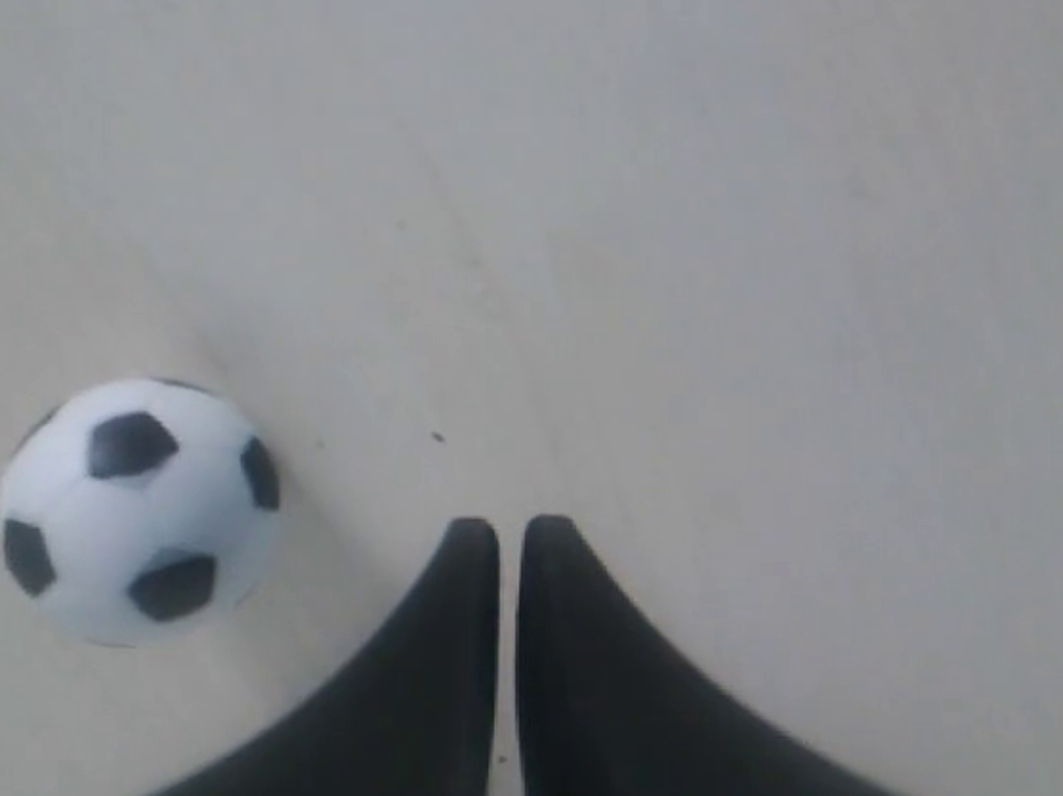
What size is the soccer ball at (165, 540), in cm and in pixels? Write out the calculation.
True size ~ 3.3 cm
Edge pixels: (57, 411), (225, 612)
Size in pixels = sqrt((225 - 57)**2 + (612 - 411)**2) = 262 px
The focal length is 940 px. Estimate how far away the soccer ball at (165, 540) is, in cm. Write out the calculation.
Depth = focal length * true size / size in pixels = 940 * 3.3 / 262 = 11.8 cm
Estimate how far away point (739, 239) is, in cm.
12.5
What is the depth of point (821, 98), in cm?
11.7
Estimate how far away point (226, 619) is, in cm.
16.3
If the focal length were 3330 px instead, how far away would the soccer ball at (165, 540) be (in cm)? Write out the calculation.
Depth = focal length * true size / size in pixels = 3330 * 3.3 / 262 = 41.9 cm
